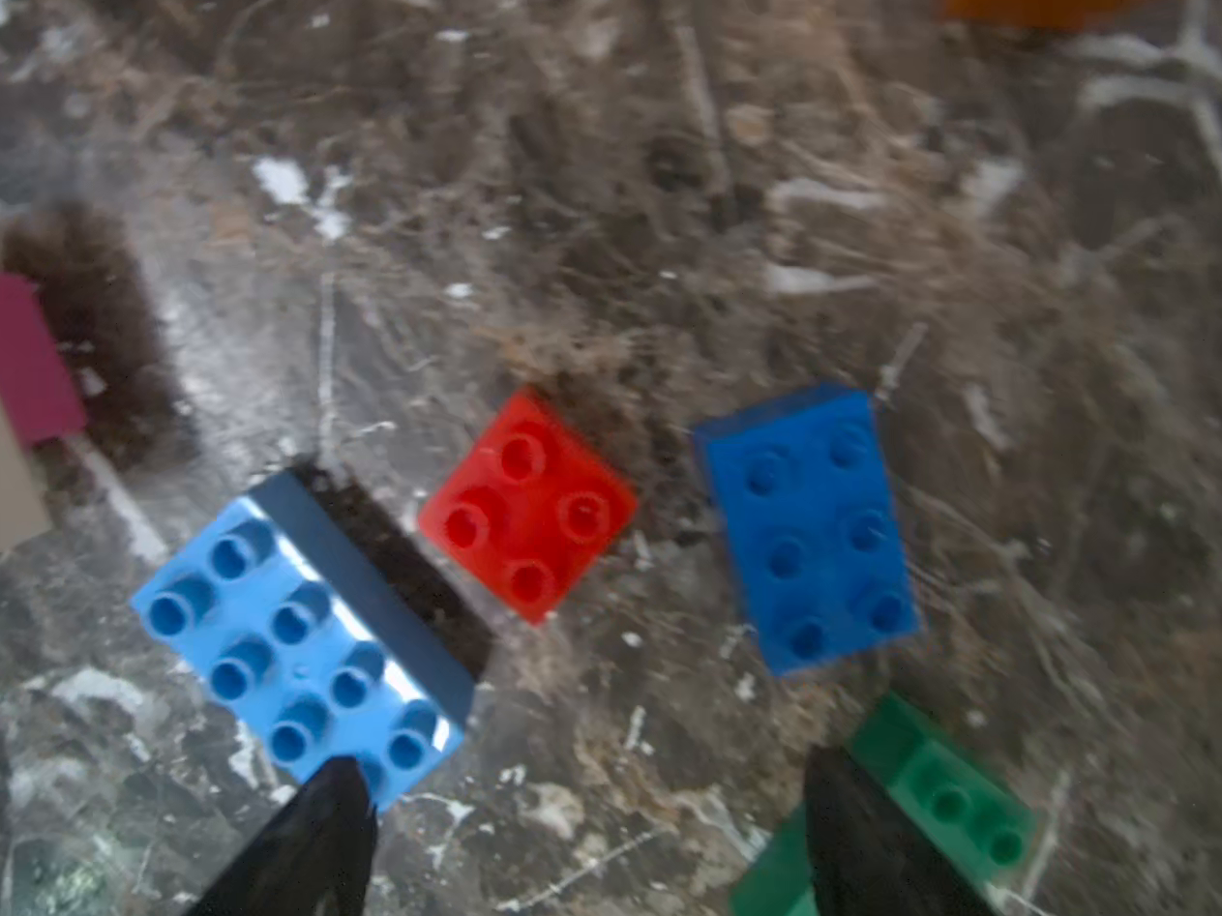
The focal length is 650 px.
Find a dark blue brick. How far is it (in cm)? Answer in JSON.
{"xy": [791, 462], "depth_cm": 12.6}
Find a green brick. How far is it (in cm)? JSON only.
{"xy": [959, 805], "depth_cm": 13.6}
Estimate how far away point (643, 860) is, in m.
0.160
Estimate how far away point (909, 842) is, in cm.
7.4
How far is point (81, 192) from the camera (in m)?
0.133
